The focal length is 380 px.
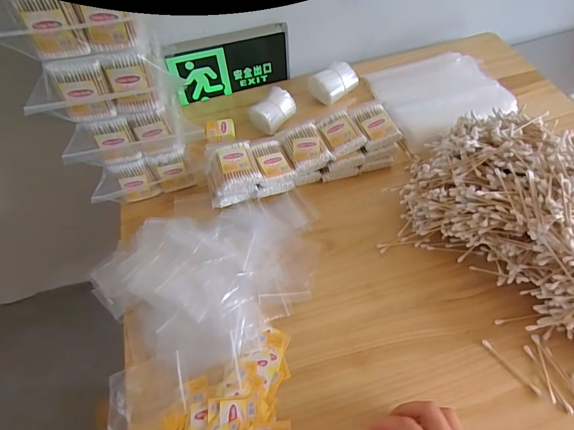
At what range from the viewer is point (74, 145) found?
1.657 ft

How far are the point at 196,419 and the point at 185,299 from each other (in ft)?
0.426

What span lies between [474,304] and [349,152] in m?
0.261

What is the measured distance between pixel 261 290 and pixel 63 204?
3.321ft

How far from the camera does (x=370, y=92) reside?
2.291 feet

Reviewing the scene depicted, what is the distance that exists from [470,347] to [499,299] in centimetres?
7.2

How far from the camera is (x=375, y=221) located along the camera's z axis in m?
0.532

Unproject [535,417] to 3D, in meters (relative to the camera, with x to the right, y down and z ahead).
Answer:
(0.251, 0.205, 0.385)

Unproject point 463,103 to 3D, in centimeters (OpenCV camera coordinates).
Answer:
(30.6, -19.4, 65.6)

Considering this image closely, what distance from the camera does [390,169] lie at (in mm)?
600

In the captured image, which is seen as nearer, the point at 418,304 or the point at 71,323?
the point at 418,304

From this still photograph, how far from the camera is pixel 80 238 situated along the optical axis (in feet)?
4.096

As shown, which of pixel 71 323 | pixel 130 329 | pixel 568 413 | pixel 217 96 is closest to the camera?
pixel 568 413

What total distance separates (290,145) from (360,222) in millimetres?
156

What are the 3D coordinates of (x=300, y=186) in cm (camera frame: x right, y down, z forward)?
(2.1, -4.4, 58.0)

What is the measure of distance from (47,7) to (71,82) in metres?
0.079

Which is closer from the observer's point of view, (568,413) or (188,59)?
(568,413)

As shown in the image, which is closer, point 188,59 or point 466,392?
point 466,392

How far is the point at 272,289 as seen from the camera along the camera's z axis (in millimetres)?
485

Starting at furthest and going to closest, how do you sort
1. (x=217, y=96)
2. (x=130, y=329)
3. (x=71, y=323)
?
(x=71, y=323)
(x=217, y=96)
(x=130, y=329)

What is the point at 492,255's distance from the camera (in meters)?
0.460

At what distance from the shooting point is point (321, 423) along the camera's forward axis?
401mm

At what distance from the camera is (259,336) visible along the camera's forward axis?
1.499 ft
